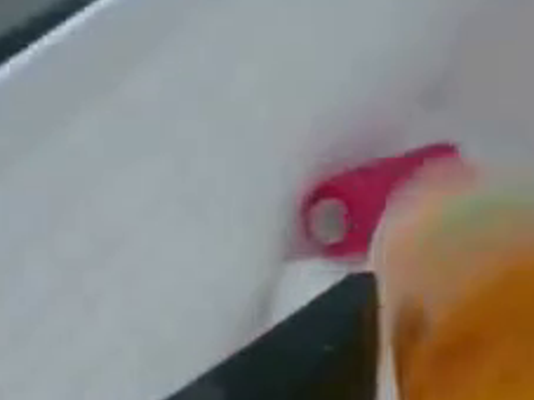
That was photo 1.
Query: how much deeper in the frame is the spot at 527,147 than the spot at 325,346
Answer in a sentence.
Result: The depth gap between the spot at 325,346 and the farther spot at 527,147 is 42.1 centimeters.
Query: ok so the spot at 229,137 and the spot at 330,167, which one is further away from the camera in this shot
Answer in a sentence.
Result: Out of the spot at 229,137 and the spot at 330,167, the one further from the camera is the spot at 330,167.
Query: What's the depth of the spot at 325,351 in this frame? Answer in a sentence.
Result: In this image, the depth of the spot at 325,351 is roughly 8.0 centimeters.
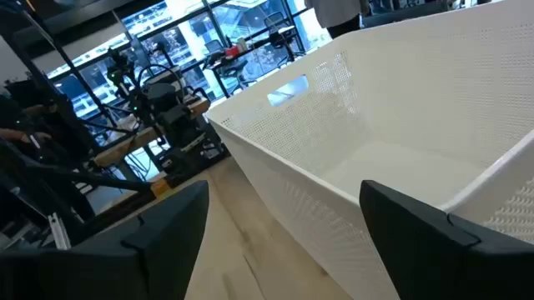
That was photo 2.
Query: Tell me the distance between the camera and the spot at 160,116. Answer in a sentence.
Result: By my estimate, the spot at 160,116 is 61.8 centimeters from the camera.
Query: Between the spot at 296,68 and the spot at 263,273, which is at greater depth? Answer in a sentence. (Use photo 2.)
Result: Looking at the spot at 296,68 and the spot at 263,273, the one further back is the spot at 296,68.
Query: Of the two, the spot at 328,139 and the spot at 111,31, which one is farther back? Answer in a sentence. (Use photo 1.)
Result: As for the spot at 328,139 and the spot at 111,31, the farther away is the spot at 328,139.
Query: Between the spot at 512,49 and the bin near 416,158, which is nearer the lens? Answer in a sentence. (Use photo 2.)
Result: Of the bin near 416,158 and the spot at 512,49, the shallower in depth is the spot at 512,49.
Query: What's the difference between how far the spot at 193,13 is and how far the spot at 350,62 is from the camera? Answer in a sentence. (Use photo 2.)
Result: The depth offset of the spot at 193,13 relative to the spot at 350,62 is 396.1 centimeters.
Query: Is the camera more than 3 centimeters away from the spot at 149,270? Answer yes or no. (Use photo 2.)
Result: Yes.
